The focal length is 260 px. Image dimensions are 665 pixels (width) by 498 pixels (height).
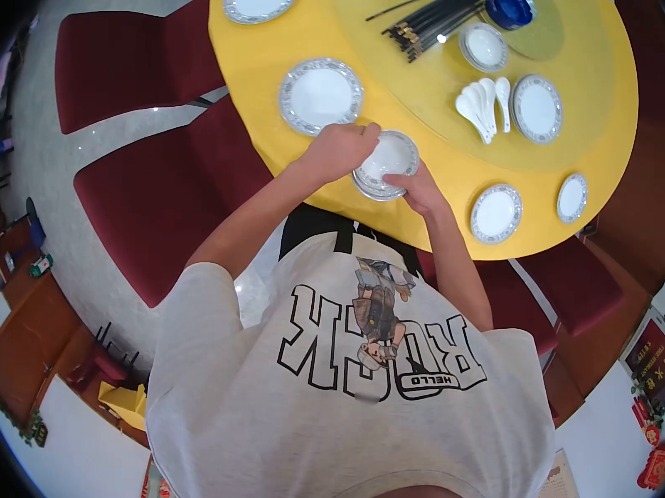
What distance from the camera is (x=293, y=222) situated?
27.81 inches

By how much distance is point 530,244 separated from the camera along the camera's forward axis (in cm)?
63.0

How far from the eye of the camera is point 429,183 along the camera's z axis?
1.364ft

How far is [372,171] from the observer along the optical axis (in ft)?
1.391

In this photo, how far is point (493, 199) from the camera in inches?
21.99

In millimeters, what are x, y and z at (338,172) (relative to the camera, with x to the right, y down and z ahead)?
(8, -110, 361)

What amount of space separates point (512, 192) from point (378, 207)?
375mm

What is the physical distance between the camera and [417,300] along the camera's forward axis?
0.334 meters

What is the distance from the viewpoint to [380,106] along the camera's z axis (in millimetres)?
501

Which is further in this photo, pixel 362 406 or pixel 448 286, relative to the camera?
pixel 448 286

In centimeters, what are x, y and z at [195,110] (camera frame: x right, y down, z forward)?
(-80.6, -78.7, 116.5)

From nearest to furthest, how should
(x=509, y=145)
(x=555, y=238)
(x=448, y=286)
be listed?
(x=448, y=286) → (x=509, y=145) → (x=555, y=238)

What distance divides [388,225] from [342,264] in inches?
11.21

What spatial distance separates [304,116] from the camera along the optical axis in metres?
0.486

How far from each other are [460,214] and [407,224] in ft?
0.476

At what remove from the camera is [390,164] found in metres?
0.417

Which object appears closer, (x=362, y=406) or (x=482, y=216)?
(x=362, y=406)

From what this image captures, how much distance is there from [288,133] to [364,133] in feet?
0.753

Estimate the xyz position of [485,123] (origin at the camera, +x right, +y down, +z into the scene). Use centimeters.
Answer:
(34.1, -28.5, 45.2)

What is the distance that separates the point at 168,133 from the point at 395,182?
89.8 cm

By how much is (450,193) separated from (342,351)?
0.504 meters

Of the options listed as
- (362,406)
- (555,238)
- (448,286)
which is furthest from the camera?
(555,238)
